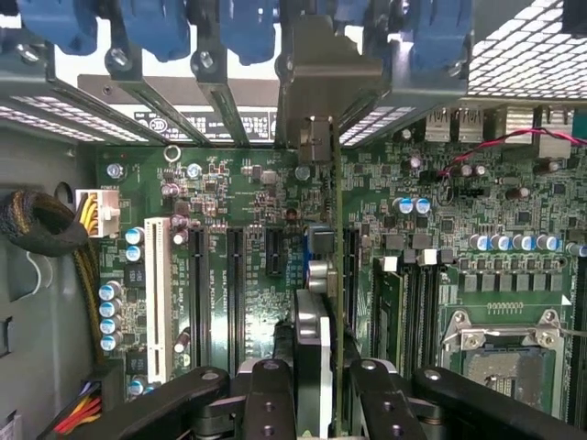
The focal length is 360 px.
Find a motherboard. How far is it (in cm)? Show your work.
Location: (459, 263)
Opposite edges: (101, 259), (581, 283)
Size in the image = √((581 − 101)² + (283 − 259)²) = 481 px
Actual size ≈ 27.4 cm
Distance from the camera = focal length × actual size ÷ size in the image = 360 × 27.4 ÷ 481 = 20.5 cm
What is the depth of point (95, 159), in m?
0.189
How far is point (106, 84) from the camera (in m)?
0.096
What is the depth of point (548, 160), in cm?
19.5
